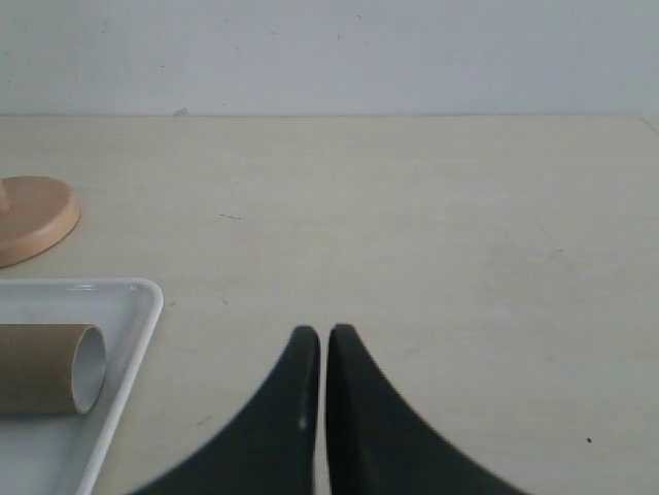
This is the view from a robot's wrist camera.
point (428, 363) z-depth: 13.3 inches.
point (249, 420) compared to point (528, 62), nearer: Point (249, 420).
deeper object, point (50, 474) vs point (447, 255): Point (447, 255).
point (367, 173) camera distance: 21.6 inches.
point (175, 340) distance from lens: 14.1 inches.
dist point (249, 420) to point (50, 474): 10.5 inches.
